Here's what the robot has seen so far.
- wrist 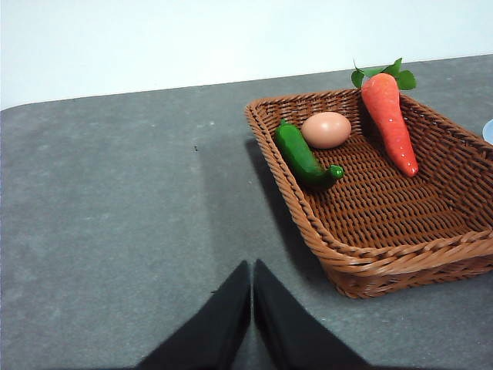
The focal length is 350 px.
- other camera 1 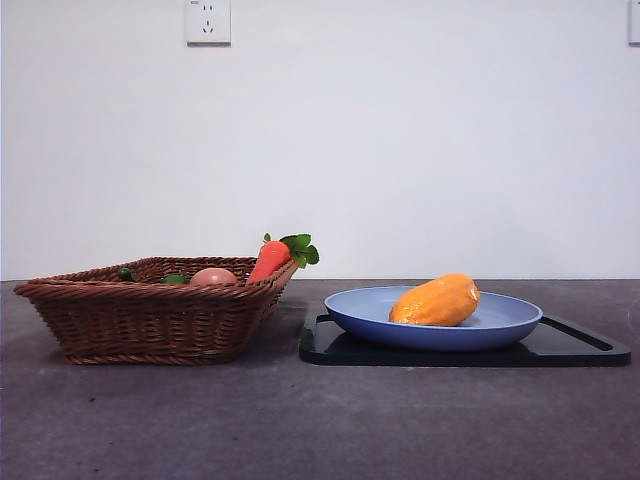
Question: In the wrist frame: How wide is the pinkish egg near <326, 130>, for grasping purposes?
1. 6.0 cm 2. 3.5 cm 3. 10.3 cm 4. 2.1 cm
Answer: 1

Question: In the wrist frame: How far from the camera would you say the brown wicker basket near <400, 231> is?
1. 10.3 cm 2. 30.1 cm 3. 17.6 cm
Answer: 2

